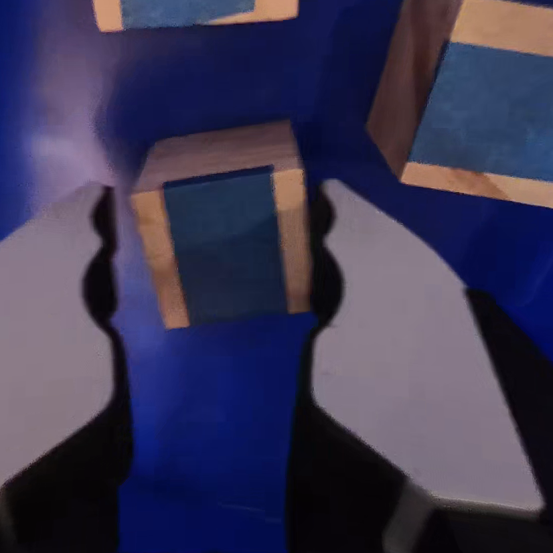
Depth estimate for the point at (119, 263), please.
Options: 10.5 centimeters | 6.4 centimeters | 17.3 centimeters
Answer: 17.3 centimeters
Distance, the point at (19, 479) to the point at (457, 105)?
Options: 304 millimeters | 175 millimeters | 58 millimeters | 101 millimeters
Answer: 101 millimeters
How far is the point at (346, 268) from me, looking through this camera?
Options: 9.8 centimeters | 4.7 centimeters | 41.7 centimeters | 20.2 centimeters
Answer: 9.8 centimeters
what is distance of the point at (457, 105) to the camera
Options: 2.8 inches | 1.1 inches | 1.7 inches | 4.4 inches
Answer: 4.4 inches
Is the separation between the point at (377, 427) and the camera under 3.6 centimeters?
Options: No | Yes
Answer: No
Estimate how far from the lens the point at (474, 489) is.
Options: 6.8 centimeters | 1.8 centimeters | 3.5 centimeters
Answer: 6.8 centimeters
